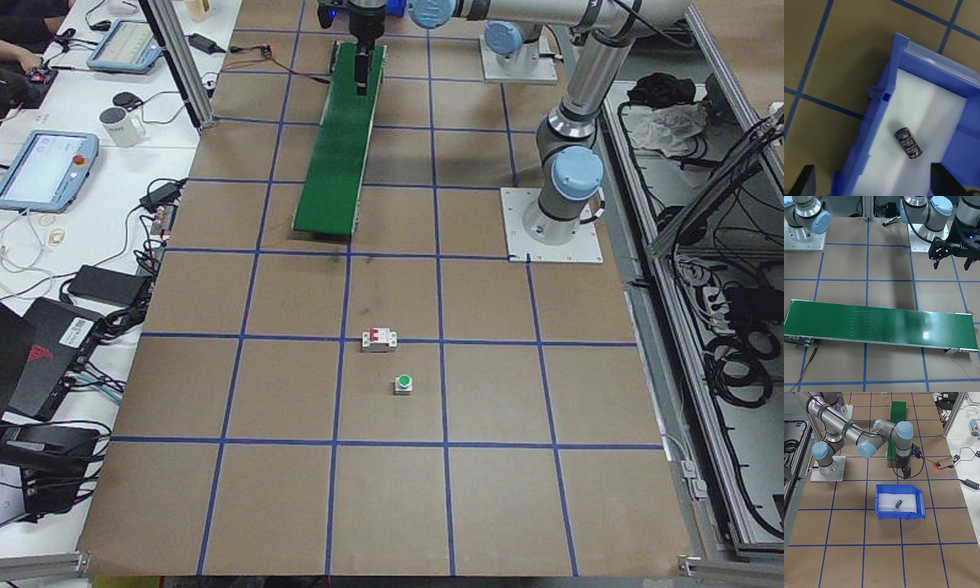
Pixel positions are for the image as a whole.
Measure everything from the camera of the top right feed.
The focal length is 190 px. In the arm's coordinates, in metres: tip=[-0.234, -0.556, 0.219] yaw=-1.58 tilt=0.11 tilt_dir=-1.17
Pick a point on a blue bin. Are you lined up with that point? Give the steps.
Blue bin: pixel (882, 107)
Spot straight below the gripper: (852, 121)
Error right in the picture: about 0.033 m
Error up in the picture: about 0.040 m
Picture right, in the arm's axes = (cos(yaw), sin(yaw)) = (cos(-1.58), sin(-1.58)) = (-0.009, -1.000)
Picture up, in the arm's axes = (-sin(yaw), cos(yaw)) = (1.000, -0.009)
Move = error right * picture right + error up * picture up = 0.033 * (-0.009, -1.000) + 0.040 * (1.000, -0.009) = (0.040, -0.033) m
Goal = tip + move = (-0.234, -0.556) + (0.040, -0.033) = (-0.194, -0.589) m
Distance to move = sqrt(0.040^2 + (-0.033)^2) = 0.052 m
Lined up (within 0.02 m)? 0.052 >= 0.02, so no
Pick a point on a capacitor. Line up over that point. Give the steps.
Capacitor: pixel (908, 142)
Spot straight below the gripper: (852, 121)
Error right in the picture: about 0.107 m
Error up in the picture: about -0.042 m
Picture right, in the arm's axes = (cos(yaw), sin(yaw)) = (cos(-1.58), sin(-1.58)) = (-0.009, -1.000)
Picture up, in the arm's axes = (-sin(yaw), cos(yaw)) = (1.000, -0.009)
Move = error right * picture right + error up * picture up = 0.107 * (-0.009, -1.000) + (-0.042) * (1.000, -0.009) = (-0.043, -0.107) m
Goal = tip + move = (-0.234, -0.556) + (-0.043, -0.107) = (-0.277, -0.663) m
Distance to move = sqrt((-0.043)^2 + (-0.107)^2) = 0.115 m
Lined up before moving (within 0.02 m)? 0.115 >= 0.02, so no
